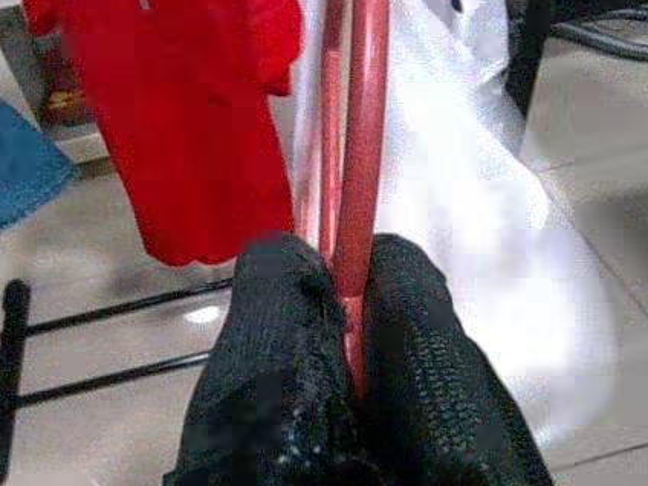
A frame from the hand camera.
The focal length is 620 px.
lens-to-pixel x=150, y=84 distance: 66.1 centimeters
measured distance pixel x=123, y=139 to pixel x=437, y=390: 73.1 centimeters
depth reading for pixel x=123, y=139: 73.2 centimeters
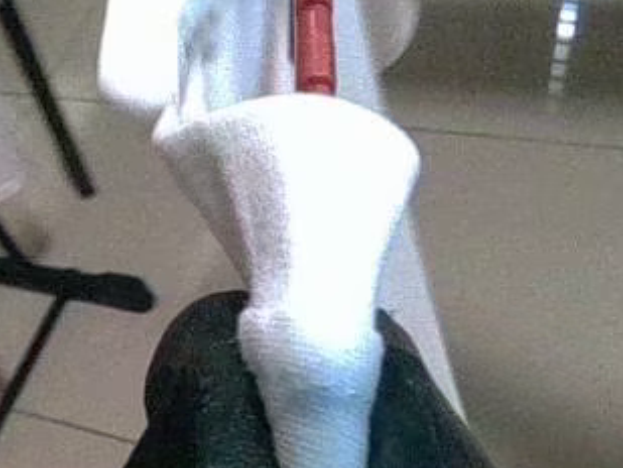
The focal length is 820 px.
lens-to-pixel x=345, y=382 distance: 6.4 centimeters
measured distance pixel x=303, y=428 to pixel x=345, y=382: 0.5 centimeters
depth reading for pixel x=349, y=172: 7.3 centimeters
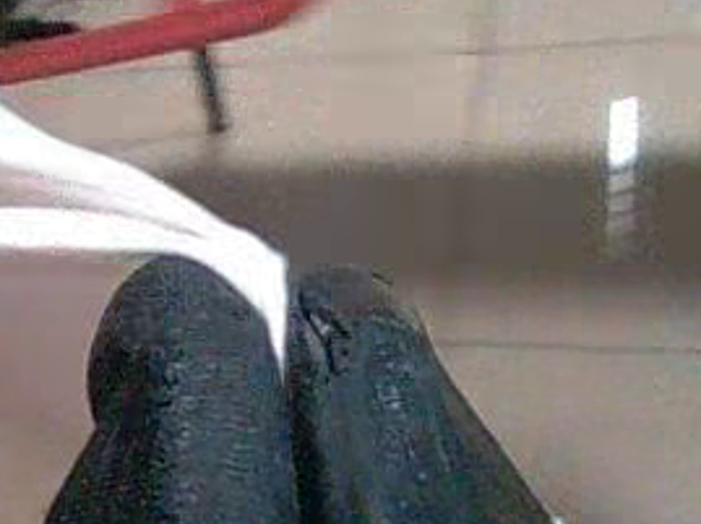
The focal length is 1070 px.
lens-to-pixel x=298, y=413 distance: 7.5 centimeters
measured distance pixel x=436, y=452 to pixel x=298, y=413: 1.0 centimeters
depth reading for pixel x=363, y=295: 8.8 centimeters
